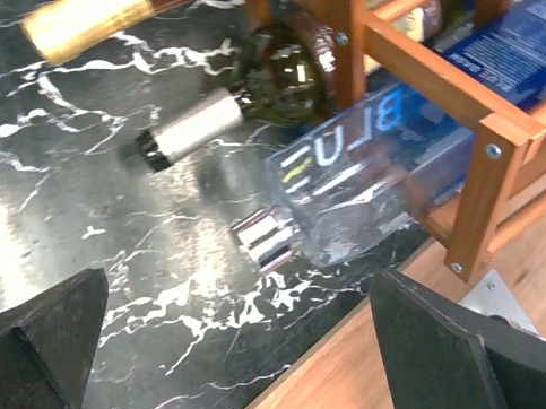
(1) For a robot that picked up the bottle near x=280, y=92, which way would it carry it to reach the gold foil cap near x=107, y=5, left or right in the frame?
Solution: left
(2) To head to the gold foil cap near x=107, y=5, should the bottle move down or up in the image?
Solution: up
